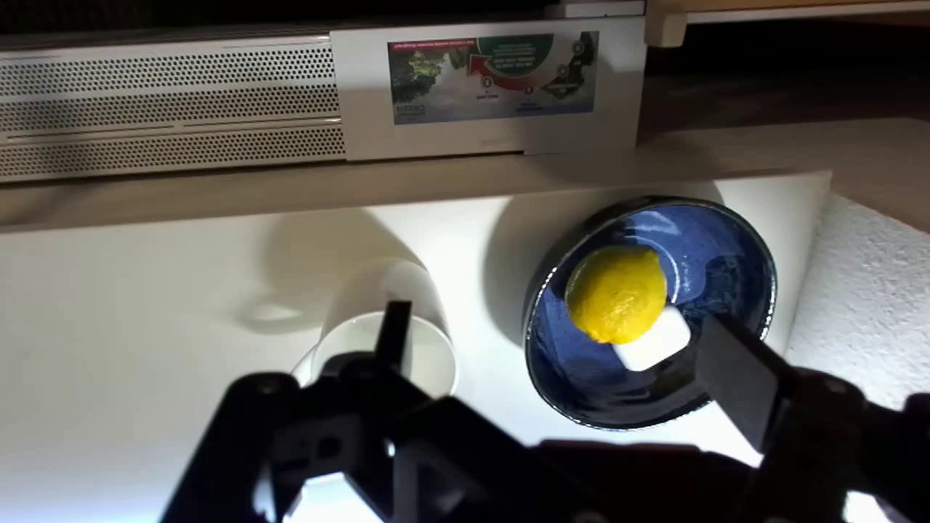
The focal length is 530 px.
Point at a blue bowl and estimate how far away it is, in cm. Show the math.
Pixel: (715, 256)
Opposite edges: (555, 410), (730, 210)
Apparent size = √((730 - 555)² + (410 - 210)²) = 266 px
Real size ≈ 19.3 cm
Depth = focal length · real size / apparent size = 530 · 19.3 / 266 = 38.5 cm
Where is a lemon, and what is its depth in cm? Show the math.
Pixel: (615, 291)
Opposite edges: (566, 294), (665, 294)
Apparent size = 665 - 566 = 99 px
Real size ≈ 6.9 cm
Depth = focal length · real size / apparent size = 530 · 6.9 / 99 = 36.9 cm
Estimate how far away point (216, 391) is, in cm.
44.7
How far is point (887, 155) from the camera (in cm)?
48.7
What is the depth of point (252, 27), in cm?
50.4
